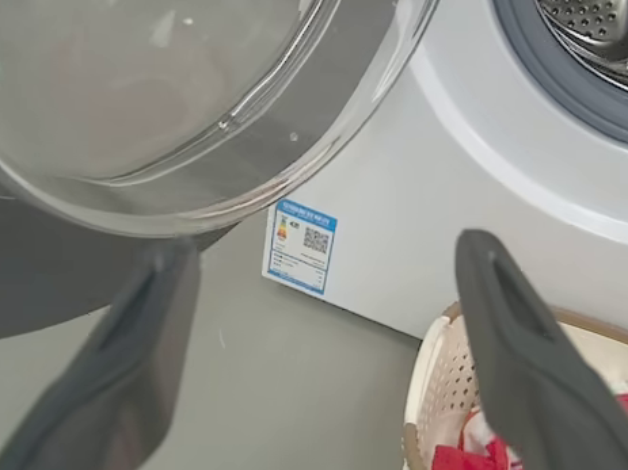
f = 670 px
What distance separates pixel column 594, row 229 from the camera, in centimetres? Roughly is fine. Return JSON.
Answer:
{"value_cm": 56}
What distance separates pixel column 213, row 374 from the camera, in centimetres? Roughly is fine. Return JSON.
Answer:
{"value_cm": 68}
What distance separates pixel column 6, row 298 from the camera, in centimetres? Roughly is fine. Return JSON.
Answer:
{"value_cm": 33}
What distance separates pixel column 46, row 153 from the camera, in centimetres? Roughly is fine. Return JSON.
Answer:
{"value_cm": 29}
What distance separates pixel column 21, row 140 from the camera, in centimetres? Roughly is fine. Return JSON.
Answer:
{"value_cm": 28}
